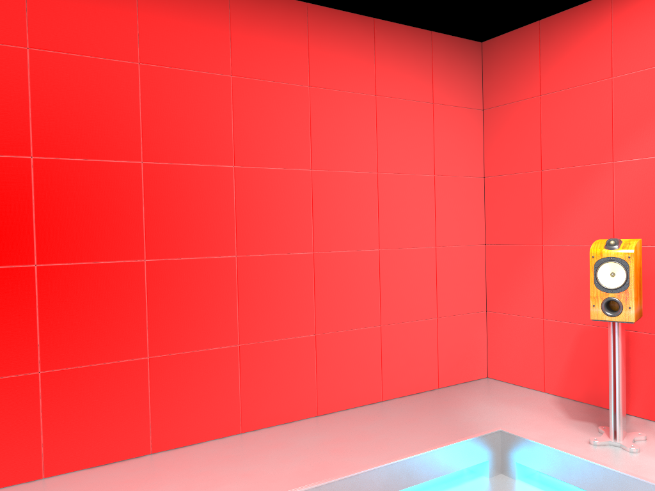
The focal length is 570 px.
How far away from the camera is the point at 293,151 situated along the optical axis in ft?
11.0

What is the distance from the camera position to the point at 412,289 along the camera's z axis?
386cm

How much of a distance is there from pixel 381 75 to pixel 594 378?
234cm

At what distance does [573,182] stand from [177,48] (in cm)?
251

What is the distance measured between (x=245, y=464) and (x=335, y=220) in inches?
59.3

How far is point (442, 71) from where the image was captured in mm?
3986

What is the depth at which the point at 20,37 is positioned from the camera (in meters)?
2.59

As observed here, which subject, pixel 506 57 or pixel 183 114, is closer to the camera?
pixel 183 114

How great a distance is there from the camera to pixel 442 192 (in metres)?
4.00

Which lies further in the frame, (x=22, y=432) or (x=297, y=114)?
(x=297, y=114)

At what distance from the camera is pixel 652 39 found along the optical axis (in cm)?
317

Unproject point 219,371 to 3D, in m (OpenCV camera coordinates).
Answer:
(-0.59, 0.69, 3.12)

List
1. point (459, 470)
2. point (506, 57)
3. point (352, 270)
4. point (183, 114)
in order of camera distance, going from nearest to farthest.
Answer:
point (183, 114), point (459, 470), point (352, 270), point (506, 57)

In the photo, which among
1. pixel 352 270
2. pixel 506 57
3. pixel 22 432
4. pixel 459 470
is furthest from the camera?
pixel 506 57

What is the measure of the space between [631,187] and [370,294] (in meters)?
1.67

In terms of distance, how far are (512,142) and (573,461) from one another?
2159mm

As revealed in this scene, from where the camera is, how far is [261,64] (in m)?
3.24

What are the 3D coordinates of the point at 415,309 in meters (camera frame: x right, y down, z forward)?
(0.60, 0.44, 3.87)

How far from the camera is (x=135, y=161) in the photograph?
2.87 m

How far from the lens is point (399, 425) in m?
3.26

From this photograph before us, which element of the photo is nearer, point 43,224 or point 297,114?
point 43,224

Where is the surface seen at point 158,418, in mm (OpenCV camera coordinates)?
(-876, 896, 2937)

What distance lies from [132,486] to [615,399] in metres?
2.41
